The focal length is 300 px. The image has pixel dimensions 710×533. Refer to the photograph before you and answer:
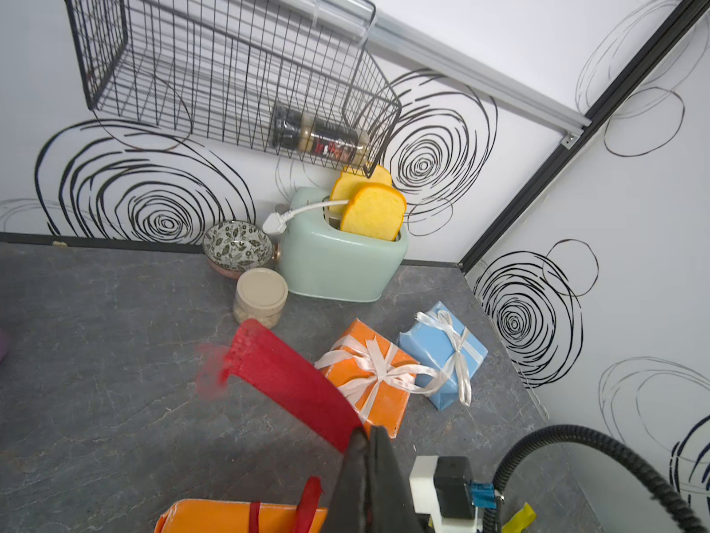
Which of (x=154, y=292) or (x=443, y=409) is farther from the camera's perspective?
(x=443, y=409)

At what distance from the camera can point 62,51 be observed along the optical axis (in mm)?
378

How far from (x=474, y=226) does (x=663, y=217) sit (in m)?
0.365

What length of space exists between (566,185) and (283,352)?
781 millimetres

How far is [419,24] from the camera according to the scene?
42.2 centimetres

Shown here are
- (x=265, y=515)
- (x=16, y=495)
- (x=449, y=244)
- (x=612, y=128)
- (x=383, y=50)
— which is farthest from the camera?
(x=449, y=244)

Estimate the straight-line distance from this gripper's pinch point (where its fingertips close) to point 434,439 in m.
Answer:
0.492

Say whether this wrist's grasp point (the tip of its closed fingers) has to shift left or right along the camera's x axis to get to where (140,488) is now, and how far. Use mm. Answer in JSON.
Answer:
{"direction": "left", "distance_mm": 250}

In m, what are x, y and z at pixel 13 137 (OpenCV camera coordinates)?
(-0.464, -0.165, 0.427)

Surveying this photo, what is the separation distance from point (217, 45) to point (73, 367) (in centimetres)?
42.5

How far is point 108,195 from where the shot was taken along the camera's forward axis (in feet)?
1.675

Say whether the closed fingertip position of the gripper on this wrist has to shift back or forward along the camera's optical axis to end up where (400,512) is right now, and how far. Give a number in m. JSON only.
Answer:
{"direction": "back", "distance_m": 0.035}

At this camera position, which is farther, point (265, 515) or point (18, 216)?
point (18, 216)

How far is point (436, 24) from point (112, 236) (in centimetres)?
62.9

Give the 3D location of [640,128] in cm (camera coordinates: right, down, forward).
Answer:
(53.9, -24.3, 54.1)

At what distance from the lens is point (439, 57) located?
43.9cm

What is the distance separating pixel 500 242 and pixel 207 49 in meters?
0.748

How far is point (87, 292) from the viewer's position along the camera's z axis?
464mm

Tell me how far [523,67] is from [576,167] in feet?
0.878

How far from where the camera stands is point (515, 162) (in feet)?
2.173

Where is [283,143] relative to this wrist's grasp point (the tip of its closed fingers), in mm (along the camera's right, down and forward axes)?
(-77, -169, 215)

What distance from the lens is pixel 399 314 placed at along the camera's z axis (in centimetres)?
65.8

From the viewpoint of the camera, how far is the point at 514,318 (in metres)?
0.758

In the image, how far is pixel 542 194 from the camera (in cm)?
70.6

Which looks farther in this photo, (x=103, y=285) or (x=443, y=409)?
(x=443, y=409)

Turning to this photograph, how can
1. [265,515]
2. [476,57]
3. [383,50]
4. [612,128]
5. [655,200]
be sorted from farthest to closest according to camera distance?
[612,128], [655,200], [476,57], [383,50], [265,515]

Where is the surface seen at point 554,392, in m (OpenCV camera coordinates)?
(0.456, 0.270, 0.657)
